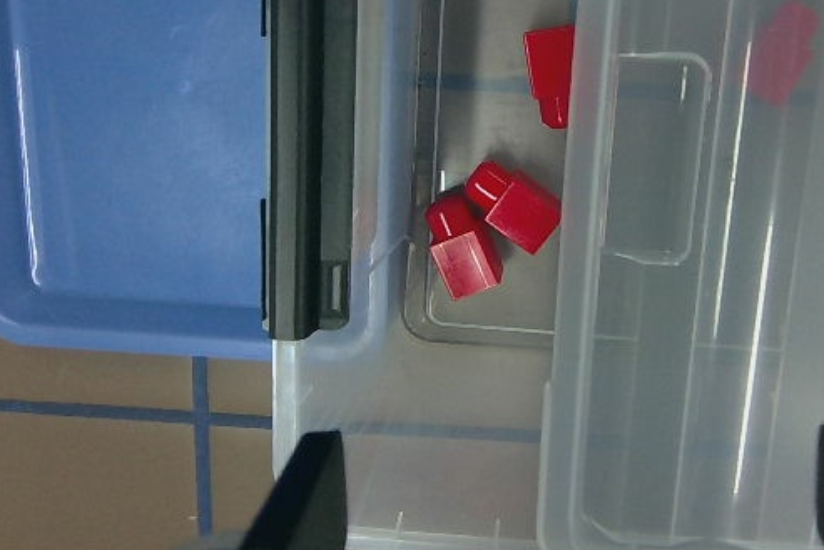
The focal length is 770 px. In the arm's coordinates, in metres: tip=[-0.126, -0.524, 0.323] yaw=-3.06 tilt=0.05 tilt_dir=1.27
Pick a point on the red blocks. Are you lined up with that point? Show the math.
Red blocks: at (462, 264)
Spot straight below the gripper: (550, 174)
Error right in the image ≈ -0.053 m
Error up in the image ≈ -0.047 m
Image right, in the arm's axes = (cos(yaw), sin(yaw)) = (cos(-3.06), sin(-3.06)) = (-0.997, -0.082)
Image up, in the arm's axes = (-sin(yaw), cos(yaw)) = (0.082, -0.997)
Move = error right × image right + error up × image up = -0.053 × (-0.997, -0.082) + (-0.047) × (0.082, -0.997) = (0.049, 0.051) m
New position = tip + move = (-0.126, -0.524) + (0.049, 0.051) = (-0.077, -0.473) m
Distance to move = √(0.049² + 0.051²) = 0.071 m
Lined up (within 0.02 m)? 0.071 ≥ 0.02, so no
